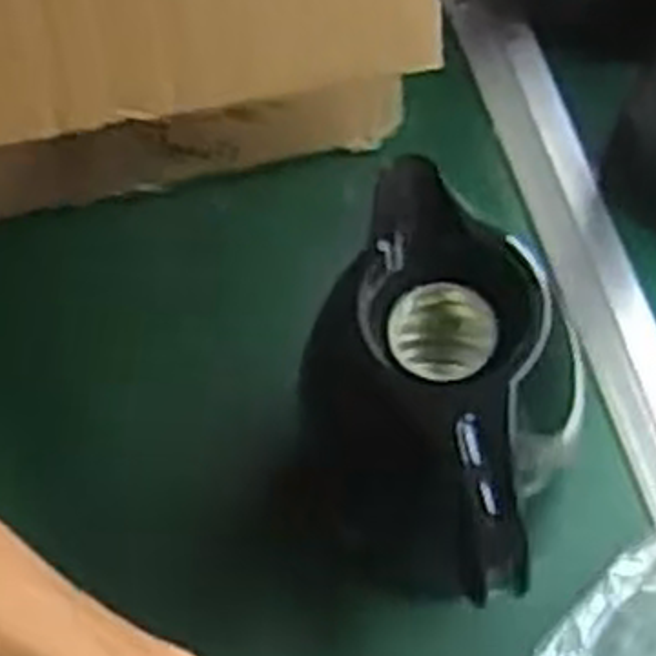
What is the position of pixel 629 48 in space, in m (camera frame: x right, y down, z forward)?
(0.161, -0.148, 0.780)

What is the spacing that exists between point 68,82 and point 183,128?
15.1 centimetres

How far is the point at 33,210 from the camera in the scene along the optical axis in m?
0.772

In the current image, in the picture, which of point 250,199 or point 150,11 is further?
point 250,199

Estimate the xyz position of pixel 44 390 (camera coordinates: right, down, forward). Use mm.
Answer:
(-171, 38, 859)

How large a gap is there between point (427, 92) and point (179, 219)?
15.2 centimetres

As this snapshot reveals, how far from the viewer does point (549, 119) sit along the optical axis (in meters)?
0.806

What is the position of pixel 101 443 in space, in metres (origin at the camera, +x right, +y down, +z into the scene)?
(-0.139, 0.071, 0.865)

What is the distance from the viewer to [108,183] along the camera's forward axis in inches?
29.95

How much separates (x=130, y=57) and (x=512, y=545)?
245 mm

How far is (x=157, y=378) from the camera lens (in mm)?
845

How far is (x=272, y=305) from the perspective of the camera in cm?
80.9

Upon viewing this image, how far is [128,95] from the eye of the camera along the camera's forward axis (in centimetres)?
58.5

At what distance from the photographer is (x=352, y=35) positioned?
0.578 m

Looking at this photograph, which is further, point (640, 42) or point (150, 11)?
point (640, 42)

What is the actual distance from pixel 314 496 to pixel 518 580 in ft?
0.428

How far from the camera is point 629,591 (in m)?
0.636

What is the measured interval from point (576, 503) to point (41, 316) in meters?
0.348

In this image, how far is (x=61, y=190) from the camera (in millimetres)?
759

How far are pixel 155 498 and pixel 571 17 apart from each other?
36.7 centimetres
